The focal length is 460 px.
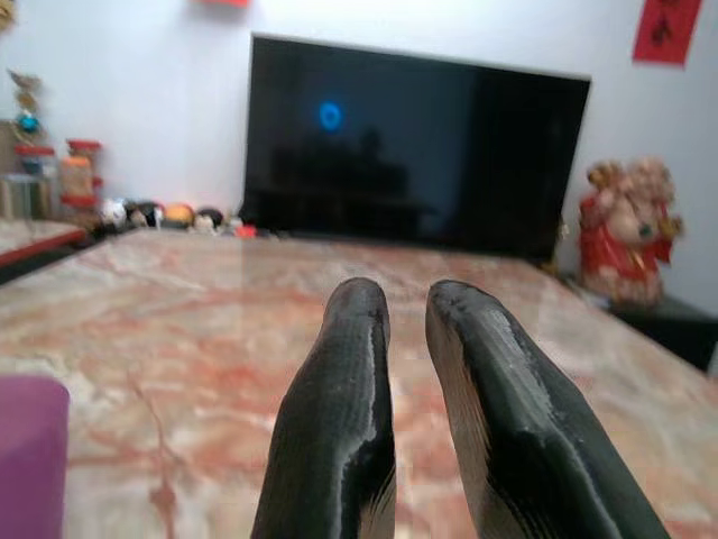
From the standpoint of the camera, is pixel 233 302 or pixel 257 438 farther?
pixel 233 302

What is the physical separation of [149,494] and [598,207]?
146.9 cm

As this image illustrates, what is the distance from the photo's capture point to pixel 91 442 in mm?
301

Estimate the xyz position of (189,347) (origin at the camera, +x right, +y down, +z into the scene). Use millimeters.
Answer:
(-171, 80, 447)

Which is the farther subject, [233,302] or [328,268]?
[328,268]

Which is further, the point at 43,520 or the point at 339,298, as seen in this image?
the point at 43,520

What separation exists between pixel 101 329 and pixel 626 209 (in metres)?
1.43

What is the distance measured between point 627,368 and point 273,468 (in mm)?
558

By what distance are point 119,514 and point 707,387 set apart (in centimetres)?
56.6

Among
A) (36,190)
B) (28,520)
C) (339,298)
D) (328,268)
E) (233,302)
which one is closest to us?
(339,298)

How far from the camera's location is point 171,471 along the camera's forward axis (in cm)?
28.4

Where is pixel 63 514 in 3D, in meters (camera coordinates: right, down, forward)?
(-0.153, 0.127, 0.231)

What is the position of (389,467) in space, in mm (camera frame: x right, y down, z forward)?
(4, 27, 61)

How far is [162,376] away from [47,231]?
840 mm

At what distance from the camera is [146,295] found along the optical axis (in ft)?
1.86

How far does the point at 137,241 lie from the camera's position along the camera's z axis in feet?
2.72

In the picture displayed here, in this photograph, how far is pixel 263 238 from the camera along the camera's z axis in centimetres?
94.2

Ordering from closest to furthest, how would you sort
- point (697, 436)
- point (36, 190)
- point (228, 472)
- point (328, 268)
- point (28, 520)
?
point (28, 520) < point (228, 472) < point (697, 436) < point (328, 268) < point (36, 190)

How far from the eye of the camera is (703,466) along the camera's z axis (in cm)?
35.1

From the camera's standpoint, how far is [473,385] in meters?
0.07

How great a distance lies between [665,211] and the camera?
1387 mm

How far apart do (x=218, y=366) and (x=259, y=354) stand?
1.78 inches

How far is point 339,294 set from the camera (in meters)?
0.08
